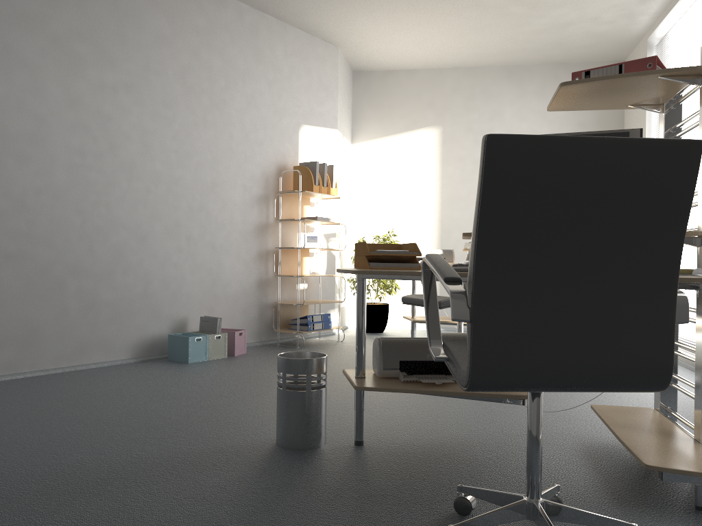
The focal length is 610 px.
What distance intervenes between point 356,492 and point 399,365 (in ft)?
2.02

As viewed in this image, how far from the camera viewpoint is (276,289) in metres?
5.65

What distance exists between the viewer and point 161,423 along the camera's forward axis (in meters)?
2.81

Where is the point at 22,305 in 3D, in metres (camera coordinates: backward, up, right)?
(-3.84, -0.27, -2.07)

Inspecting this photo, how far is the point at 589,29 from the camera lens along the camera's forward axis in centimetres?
574

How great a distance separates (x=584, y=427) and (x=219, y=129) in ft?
12.0

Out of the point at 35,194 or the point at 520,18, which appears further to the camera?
the point at 520,18

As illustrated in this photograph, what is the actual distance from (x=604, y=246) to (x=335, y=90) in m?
5.26

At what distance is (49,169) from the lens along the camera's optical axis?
395 centimetres

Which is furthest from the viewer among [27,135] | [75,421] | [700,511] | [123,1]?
[123,1]

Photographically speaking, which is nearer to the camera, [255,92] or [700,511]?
[700,511]

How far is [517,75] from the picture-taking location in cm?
678

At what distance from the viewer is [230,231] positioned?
5194mm

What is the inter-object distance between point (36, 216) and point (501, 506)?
3.41 m

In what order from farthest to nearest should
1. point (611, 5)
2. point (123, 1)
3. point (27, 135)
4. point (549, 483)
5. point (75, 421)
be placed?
point (611, 5) → point (123, 1) → point (27, 135) → point (75, 421) → point (549, 483)

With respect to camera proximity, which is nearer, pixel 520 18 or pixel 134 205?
pixel 134 205

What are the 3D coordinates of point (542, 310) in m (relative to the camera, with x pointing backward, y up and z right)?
(-1.41, -0.11, 0.44)

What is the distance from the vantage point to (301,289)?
19.4ft

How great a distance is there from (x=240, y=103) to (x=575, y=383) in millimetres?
4432

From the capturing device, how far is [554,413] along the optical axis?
312 centimetres

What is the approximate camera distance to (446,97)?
6.92 m

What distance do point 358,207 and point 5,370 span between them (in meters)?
4.23

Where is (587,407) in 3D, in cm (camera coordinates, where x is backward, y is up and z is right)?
(-326, -77, 127)
